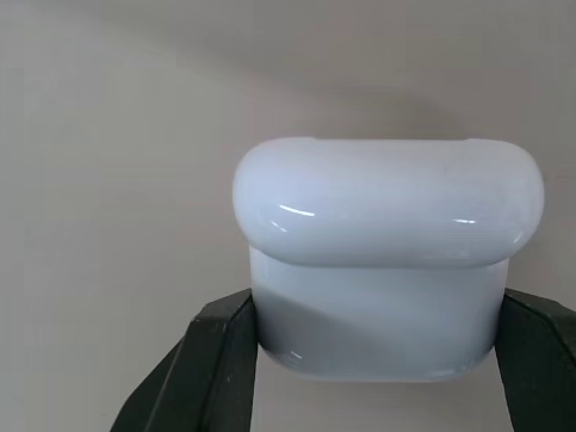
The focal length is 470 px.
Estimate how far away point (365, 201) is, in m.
0.072
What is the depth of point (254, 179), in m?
0.076
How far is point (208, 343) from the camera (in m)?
0.074
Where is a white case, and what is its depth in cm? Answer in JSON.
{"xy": [385, 254], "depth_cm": 7.6}
